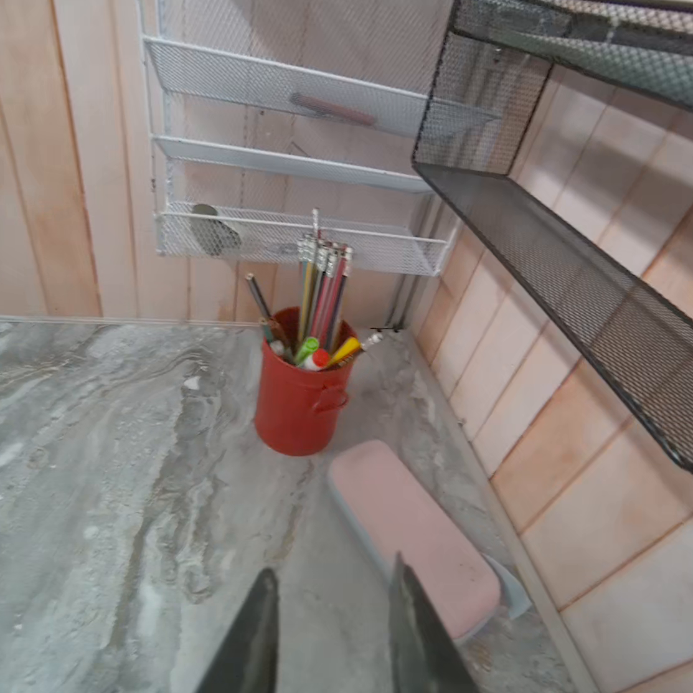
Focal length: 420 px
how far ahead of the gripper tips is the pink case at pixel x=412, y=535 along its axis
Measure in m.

0.194 m

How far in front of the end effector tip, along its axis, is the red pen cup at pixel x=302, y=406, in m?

0.272 m

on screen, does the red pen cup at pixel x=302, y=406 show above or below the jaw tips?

above

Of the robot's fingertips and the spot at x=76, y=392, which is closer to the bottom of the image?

the robot's fingertips

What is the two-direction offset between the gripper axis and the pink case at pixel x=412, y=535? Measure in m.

0.061 m right, 0.203 m down

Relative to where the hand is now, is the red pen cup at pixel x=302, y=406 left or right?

left

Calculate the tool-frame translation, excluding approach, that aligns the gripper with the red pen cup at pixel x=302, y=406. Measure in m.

0.038 m left, 0.131 m down

